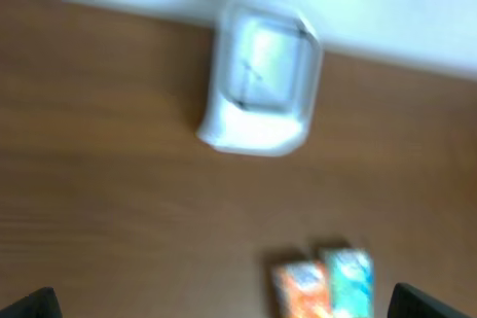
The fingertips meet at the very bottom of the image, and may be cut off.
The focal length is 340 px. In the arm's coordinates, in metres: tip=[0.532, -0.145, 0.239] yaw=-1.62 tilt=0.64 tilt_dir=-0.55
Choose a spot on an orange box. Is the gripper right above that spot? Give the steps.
Orange box: pixel (300, 278)
Going straight down, the gripper lands at: (141, 241)
Offset right in the image ~ 0.161 m
Offset up in the image ~ -0.039 m
Image right, in the arm's axes = (cos(yaw), sin(yaw)) = (cos(-1.62), sin(-1.62)) = (-0.049, -0.999)
Image up, in the arm's axes = (-sin(yaw), cos(yaw)) = (0.999, -0.049)
Move = offset right * image right + offset up * image up = 0.161 * (-0.049, -0.999) + (-0.039) * (0.999, -0.049) = (-0.047, -0.159) m
Target = tip + move = (0.532, -0.145) + (-0.047, -0.159) = (0.485, -0.304) m
Distance to move = sqrt((-0.047)**2 + (-0.159)**2) = 0.166 m
Lined up (within 0.02 m)? 0.166 >= 0.02, so no
